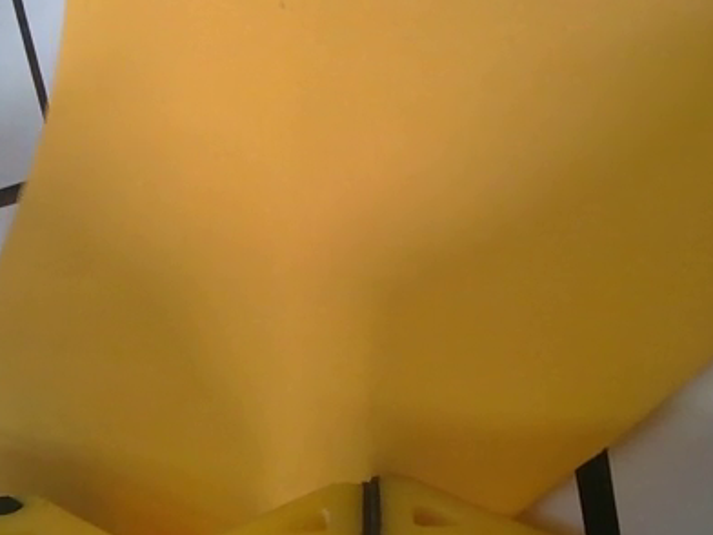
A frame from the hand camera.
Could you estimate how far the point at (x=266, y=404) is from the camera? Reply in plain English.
I'd estimate 10.4 centimeters.
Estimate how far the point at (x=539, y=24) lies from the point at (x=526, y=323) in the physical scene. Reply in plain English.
2.9 centimeters or so.
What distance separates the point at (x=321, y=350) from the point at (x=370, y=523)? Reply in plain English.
I get 2.4 centimeters.
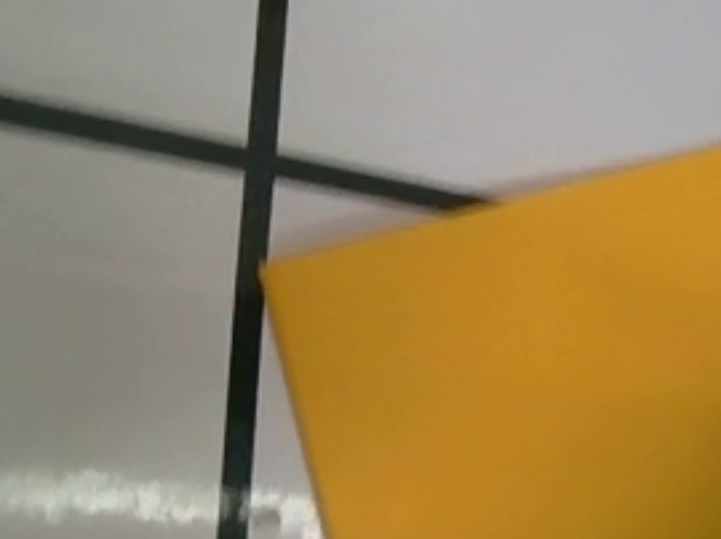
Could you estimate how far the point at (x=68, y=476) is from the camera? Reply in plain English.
I'd estimate 12.0 centimeters.
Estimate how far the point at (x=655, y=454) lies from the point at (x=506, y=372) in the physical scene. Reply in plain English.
3.3 centimeters or so.
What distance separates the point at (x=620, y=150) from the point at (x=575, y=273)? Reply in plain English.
I get 2.2 centimeters.
